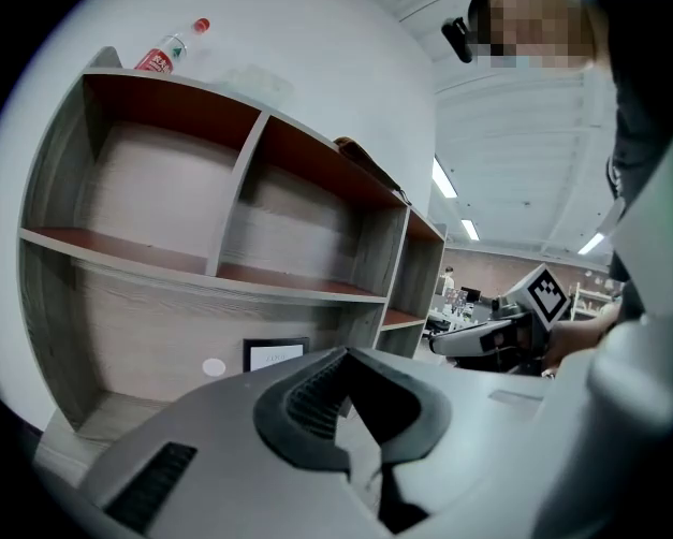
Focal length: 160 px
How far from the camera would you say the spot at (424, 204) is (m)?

Approx. 0.607 m.

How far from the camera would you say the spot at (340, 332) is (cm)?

Approx. 42.7 cm.

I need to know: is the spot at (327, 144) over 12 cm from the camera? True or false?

True.

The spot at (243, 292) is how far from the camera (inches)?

Approx. 11.0 in.

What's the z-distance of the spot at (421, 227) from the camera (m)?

Approx. 0.415 m.

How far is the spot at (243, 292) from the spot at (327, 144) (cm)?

Approx. 28.6 cm.

